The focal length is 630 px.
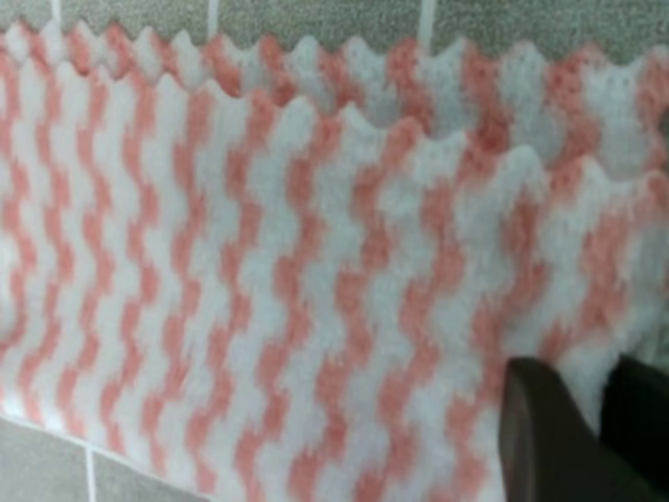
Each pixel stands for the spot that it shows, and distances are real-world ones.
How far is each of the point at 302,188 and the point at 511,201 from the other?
4.4 centimetres

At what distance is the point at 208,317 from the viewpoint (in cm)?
15.4

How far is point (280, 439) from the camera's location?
14.5 centimetres

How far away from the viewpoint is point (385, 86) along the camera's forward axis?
0.399 ft

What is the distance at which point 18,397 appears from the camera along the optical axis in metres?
0.18

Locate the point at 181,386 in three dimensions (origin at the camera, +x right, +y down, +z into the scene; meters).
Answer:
(-0.035, 0.029, 0.158)

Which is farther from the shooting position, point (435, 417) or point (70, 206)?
point (70, 206)

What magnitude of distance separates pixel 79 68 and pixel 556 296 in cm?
12.3

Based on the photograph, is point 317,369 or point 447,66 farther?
point 317,369

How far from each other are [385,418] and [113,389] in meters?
0.07

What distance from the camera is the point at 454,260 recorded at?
0.12 meters

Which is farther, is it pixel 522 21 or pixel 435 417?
pixel 435 417

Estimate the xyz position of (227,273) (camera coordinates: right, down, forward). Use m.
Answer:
(-0.022, 0.001, 0.149)

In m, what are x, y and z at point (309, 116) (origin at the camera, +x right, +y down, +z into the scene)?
(-0.003, -0.031, 0.130)

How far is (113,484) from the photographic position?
19.3 cm

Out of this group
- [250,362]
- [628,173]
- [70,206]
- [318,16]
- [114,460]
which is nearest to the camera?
[628,173]

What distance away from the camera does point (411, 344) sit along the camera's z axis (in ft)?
0.42

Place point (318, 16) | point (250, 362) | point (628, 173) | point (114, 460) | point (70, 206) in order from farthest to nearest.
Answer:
point (114, 460) > point (70, 206) > point (250, 362) > point (318, 16) > point (628, 173)

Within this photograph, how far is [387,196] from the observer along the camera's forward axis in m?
0.12

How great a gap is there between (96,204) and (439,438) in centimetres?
10.3

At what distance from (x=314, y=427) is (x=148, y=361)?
0.161ft

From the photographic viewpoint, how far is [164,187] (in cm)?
15.3

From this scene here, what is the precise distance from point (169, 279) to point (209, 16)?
62 millimetres
